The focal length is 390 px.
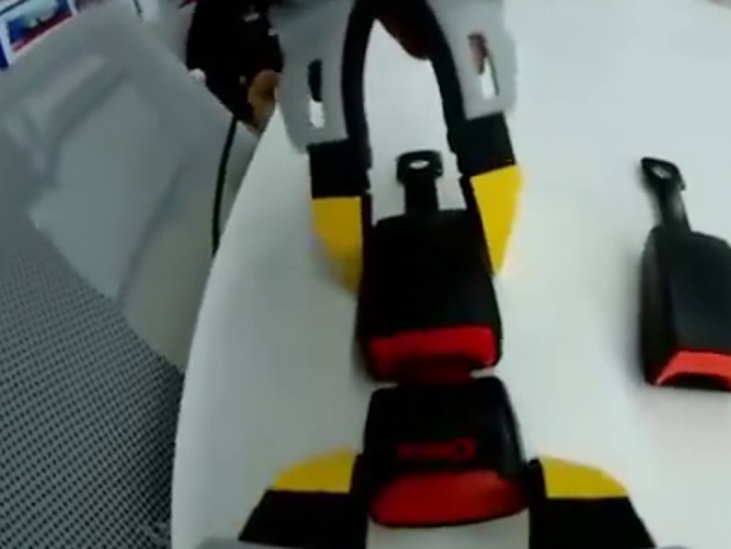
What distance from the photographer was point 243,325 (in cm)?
18.8

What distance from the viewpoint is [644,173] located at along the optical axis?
18.8cm

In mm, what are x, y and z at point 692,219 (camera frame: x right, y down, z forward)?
(180, -34, 161)

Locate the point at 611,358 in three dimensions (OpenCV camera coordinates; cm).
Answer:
(9.6, 3.4, 13.0)

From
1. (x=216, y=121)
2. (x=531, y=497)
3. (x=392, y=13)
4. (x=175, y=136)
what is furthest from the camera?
(x=216, y=121)

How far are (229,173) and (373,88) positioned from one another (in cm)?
15.2

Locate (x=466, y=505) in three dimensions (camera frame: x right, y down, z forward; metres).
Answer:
(0.027, 0.067, 0.096)

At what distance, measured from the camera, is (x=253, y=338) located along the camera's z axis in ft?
0.60

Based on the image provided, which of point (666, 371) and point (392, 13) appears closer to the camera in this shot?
point (666, 371)

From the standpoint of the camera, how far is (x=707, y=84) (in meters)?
0.26

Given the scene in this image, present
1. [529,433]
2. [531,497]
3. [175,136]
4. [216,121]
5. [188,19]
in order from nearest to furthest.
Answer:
[531,497] → [529,433] → [175,136] → [216,121] → [188,19]

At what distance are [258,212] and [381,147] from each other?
0.09 meters

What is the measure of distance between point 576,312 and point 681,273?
4.9 centimetres

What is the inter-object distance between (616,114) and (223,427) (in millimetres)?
329

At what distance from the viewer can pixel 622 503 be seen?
0.210 ft

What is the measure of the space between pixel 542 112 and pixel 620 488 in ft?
0.87

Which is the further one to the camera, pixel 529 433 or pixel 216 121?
pixel 216 121

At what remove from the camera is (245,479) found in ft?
0.45

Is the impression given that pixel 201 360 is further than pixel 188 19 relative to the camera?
No

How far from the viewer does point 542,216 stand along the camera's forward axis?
18.7cm

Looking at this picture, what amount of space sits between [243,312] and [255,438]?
0.07m

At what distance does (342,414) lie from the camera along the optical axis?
5.78 inches

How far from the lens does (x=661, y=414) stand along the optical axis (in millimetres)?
110
